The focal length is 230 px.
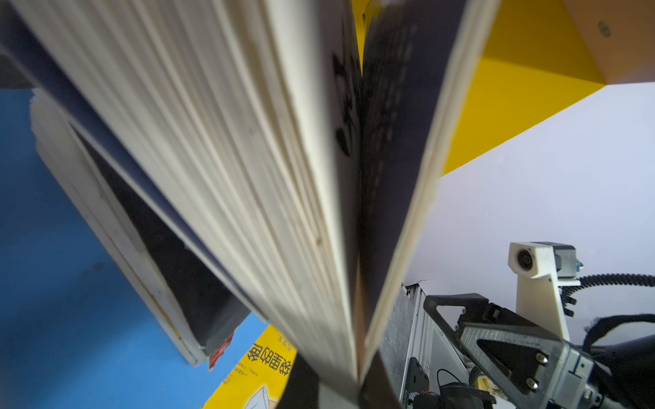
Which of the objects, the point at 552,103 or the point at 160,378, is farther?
the point at 552,103

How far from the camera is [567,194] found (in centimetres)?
49.3

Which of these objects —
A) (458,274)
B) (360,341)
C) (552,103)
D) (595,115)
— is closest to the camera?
(360,341)

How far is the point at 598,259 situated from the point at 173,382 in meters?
0.800

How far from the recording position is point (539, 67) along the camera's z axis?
17.3 centimetres

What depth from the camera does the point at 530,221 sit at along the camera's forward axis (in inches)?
20.86

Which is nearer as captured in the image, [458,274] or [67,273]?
[67,273]

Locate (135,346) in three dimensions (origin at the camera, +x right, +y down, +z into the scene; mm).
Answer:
(-104, 72, 122)

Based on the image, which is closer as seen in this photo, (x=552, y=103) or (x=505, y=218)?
(x=552, y=103)

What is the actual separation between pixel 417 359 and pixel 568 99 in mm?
544

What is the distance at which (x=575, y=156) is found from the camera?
1.543ft

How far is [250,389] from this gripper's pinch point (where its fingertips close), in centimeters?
20.2

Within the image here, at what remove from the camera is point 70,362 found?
0.345 feet

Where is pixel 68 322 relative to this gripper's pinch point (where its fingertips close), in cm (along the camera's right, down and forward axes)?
(-12.4, 0.3, 1.6)

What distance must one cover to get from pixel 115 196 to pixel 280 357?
0.255 metres

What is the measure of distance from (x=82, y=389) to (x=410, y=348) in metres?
0.579

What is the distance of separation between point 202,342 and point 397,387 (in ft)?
1.553

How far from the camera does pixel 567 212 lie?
50.4 centimetres

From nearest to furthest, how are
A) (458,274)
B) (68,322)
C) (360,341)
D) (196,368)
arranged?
(360,341) → (68,322) → (196,368) → (458,274)

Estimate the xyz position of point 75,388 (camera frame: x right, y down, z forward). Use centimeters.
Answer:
(-11.5, 7.9, 10.4)

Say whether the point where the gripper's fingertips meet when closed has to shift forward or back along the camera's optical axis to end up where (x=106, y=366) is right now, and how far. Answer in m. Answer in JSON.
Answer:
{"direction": "forward", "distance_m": 0.018}

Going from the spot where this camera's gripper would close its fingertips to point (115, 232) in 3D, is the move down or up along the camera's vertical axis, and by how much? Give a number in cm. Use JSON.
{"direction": "up", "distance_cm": 3.8}

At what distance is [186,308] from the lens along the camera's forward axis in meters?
0.115

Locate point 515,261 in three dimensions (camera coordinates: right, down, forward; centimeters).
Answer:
(18.1, 5.5, 22.5)

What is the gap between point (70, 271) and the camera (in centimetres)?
11.7

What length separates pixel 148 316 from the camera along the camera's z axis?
13.0cm

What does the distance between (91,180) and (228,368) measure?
127mm
